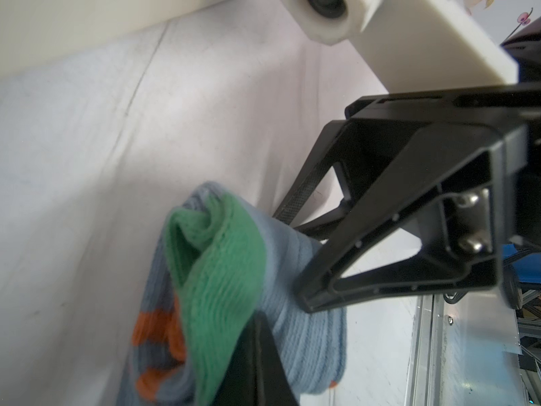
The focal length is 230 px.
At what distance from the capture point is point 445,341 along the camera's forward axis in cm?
29.5

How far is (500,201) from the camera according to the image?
82mm

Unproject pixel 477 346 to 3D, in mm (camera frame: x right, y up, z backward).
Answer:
(319, -208, -381)

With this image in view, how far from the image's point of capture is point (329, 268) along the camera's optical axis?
0.09m

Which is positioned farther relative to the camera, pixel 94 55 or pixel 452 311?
pixel 452 311

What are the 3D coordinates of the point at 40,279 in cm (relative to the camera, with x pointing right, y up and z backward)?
(-7.4, -2.3, -6.8)

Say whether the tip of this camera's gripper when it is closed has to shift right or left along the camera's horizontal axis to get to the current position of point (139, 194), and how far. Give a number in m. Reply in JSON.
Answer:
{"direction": "left", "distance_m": 0.048}

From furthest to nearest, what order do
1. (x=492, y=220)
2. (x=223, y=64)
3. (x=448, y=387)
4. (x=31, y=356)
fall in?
(x=448, y=387) > (x=223, y=64) > (x=492, y=220) > (x=31, y=356)

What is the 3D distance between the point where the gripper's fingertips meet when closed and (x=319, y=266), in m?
0.04

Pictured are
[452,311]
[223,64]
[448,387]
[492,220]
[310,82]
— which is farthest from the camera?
[452,311]

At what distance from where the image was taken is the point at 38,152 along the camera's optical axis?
0.07m

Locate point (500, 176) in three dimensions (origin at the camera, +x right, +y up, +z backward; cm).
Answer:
(7.3, 0.8, -7.8)

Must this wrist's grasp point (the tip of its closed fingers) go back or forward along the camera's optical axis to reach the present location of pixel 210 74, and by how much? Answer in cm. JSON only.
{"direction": "forward", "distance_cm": 3.2}

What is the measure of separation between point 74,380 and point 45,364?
1.0cm

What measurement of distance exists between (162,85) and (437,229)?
0.14 metres

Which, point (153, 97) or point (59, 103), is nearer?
point (59, 103)

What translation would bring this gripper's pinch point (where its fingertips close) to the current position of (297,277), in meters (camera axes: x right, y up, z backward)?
(0.020, 0.017, -0.010)

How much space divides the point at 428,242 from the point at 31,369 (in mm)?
148

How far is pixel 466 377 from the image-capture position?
1.055 ft

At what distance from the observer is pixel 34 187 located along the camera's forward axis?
0.07 m

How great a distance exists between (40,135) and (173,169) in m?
0.05

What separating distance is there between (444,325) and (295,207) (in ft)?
0.99

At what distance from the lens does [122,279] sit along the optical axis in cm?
8.3

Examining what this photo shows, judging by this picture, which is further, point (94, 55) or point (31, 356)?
point (94, 55)

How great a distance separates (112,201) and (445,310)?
0.40 metres

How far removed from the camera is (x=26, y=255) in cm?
6.6

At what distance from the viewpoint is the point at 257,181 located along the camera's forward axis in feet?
0.45
